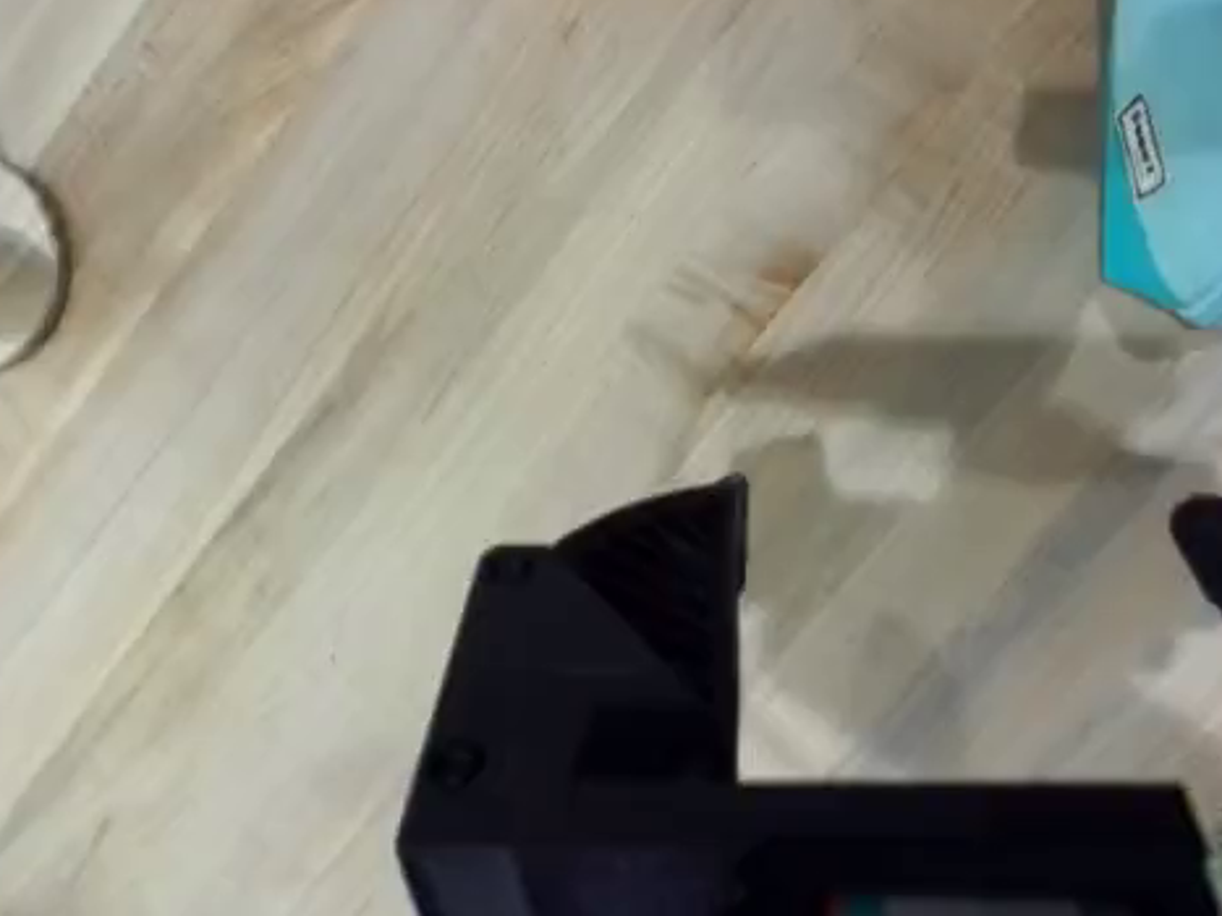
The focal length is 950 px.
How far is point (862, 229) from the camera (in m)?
0.39
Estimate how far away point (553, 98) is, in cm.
40.8
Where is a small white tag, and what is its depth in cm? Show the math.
Pixel: (1142, 153)
Endpoints: (1130, 102), (1153, 193)
Span in pixels = sqrt((1153 - 1130)^2 + (193 - 102)^2) = 94 px
Real span ≈ 3.3 cm
Distance = focal length * real span / span in pixels = 950 * 3.3 / 94 = 33.4 cm
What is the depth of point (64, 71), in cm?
45.2
